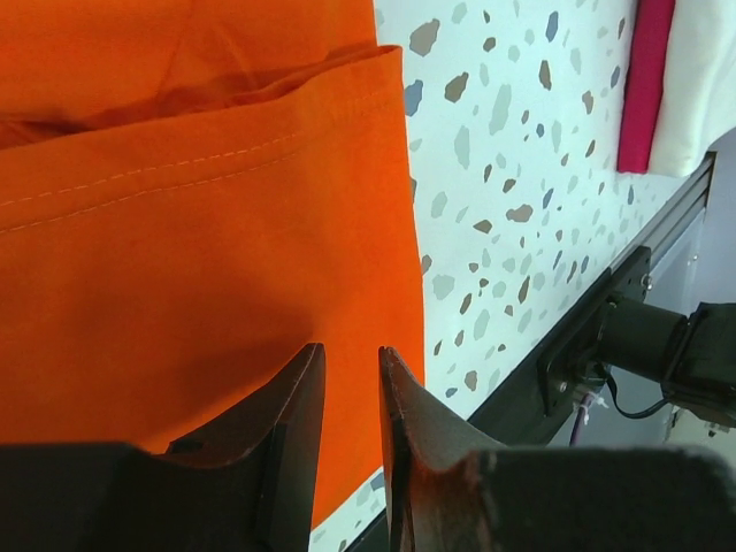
Find the distance between the orange cloth seen at (174,230) and the camera.
[a] 19.8 centimetres [b] 31.7 centimetres [c] 12.4 centimetres [d] 7.8 centimetres
Answer:
c
If you measured straight from the orange cloth seen at (174,230) to point (503,182) with a ruler, what would you get?
[a] 35.2 centimetres [b] 19.7 centimetres
Answer:
b
What is the depth value of point (650,214)?
[a] 29.4 centimetres [b] 45.6 centimetres
Answer:
b
How far are point (650,214) and point (198,133) from each other?
[a] 191.9 centimetres [b] 47.3 centimetres [c] 95.3 centimetres [d] 386.5 centimetres
Answer:
b
